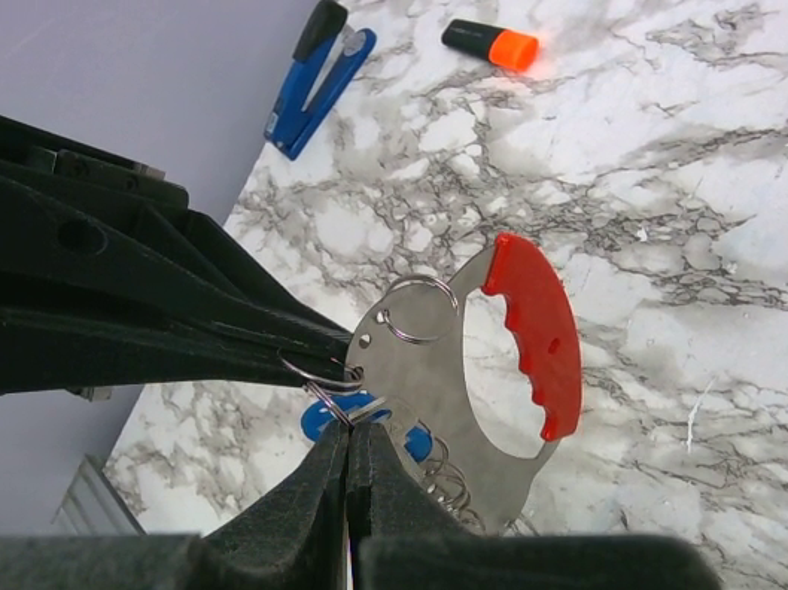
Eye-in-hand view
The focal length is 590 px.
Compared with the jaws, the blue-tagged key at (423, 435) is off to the right.
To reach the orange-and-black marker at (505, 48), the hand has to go right.
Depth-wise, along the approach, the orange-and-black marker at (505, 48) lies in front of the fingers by 15 inches.
